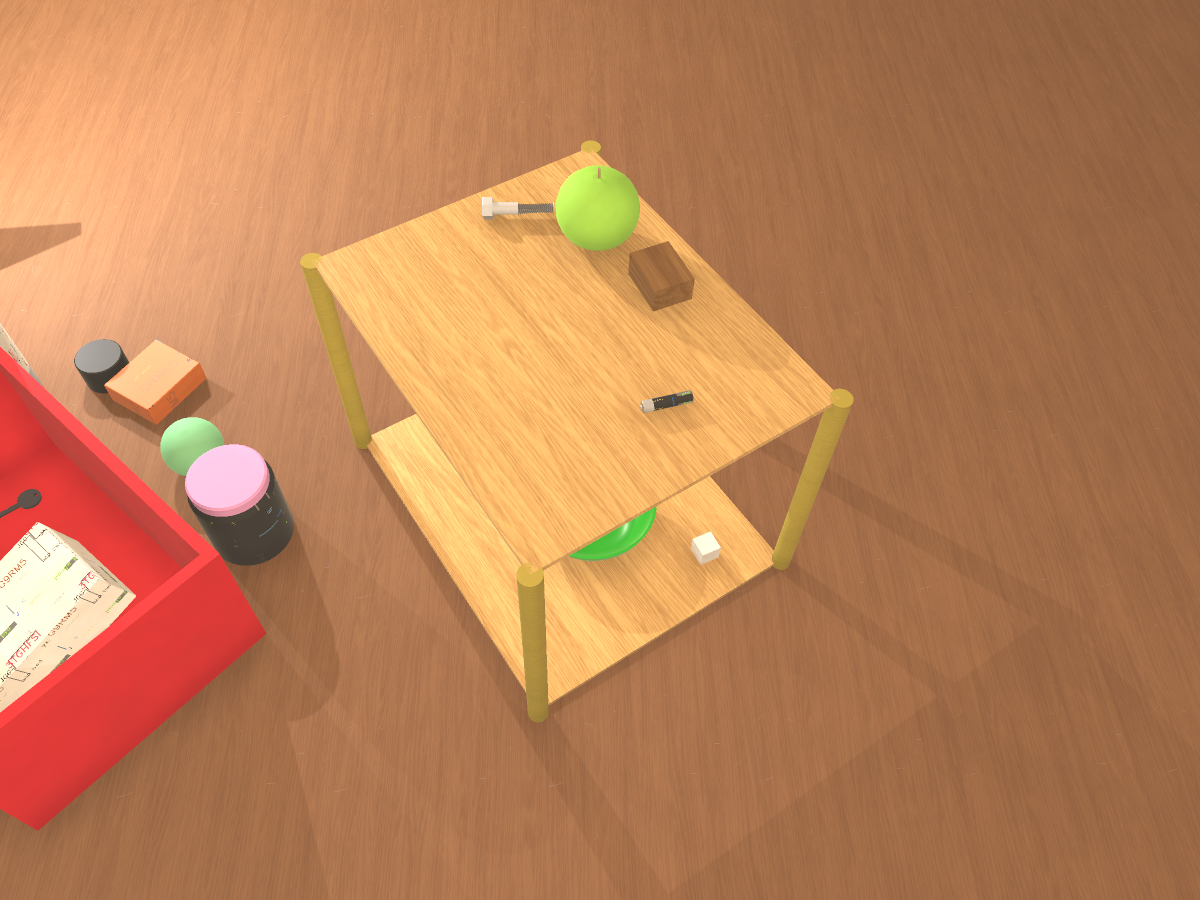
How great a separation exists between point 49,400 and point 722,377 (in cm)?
65.7

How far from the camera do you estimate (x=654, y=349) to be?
87.4cm

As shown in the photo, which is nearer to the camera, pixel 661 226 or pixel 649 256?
pixel 649 256

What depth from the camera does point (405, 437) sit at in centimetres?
116.3

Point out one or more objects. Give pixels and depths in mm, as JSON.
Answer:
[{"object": "key", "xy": [25, 501], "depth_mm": 1098}, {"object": "battery", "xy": [666, 401], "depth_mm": 830}]

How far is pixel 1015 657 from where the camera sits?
40.70 inches

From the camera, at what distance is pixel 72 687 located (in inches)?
32.70

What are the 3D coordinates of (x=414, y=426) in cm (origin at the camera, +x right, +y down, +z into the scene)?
(-21.9, -2.8, 117.2)

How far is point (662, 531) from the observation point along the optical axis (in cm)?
110.1

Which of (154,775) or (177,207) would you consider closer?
(154,775)

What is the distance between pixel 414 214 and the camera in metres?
1.386

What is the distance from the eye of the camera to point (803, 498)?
3.167 ft

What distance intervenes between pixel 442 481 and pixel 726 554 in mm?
330

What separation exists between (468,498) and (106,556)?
1.278ft

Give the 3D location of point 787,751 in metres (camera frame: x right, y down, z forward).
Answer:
(0.183, 0.294, 0.970)

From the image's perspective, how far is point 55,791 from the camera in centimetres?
89.4

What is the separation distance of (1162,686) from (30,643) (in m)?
1.110
